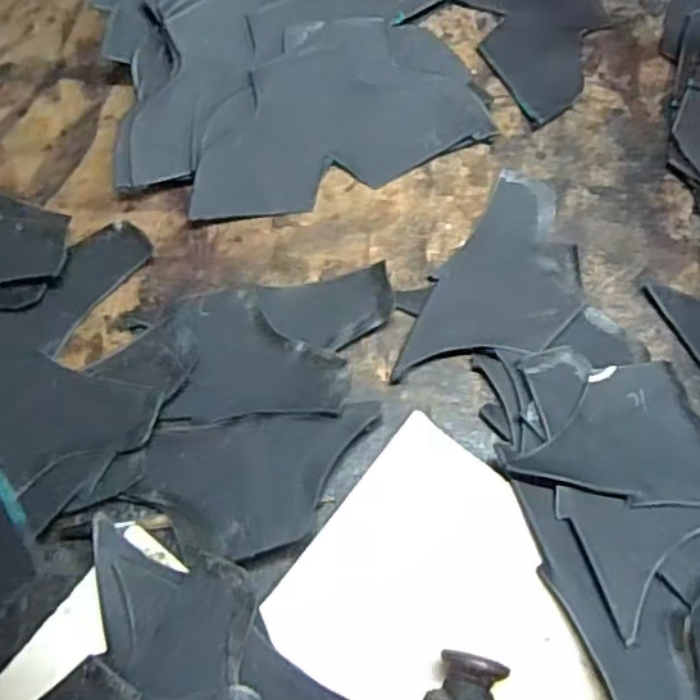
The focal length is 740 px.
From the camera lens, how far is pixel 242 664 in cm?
34.2

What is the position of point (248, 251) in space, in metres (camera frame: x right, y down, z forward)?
(-0.063, -0.060, 0.462)

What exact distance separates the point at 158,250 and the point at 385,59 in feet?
0.608

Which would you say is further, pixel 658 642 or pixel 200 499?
pixel 200 499

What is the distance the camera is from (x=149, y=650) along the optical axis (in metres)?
0.345

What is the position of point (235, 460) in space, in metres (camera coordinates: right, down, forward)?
(-0.061, 0.059, 0.397)

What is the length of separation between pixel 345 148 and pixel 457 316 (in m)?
0.135

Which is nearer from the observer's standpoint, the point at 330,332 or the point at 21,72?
the point at 330,332

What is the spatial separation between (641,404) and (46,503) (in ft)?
1.052

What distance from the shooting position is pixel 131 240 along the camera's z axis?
1.515ft

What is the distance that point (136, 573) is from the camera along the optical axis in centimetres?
35.8

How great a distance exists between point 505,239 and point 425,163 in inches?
2.94

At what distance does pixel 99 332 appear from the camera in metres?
0.445

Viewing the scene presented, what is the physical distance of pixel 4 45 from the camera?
0.538 m

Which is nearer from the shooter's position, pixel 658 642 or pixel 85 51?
pixel 658 642

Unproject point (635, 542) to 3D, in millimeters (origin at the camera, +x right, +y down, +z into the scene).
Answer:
(138, 93, 353)

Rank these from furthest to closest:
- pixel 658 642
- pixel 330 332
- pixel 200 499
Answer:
pixel 330 332, pixel 200 499, pixel 658 642

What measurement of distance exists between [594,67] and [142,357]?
1.136 feet

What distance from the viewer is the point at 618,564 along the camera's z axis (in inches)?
13.70

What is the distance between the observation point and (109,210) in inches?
18.78

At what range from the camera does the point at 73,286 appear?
453mm

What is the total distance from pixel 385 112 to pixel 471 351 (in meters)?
0.165

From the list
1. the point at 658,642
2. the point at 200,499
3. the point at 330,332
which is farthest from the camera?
the point at 330,332
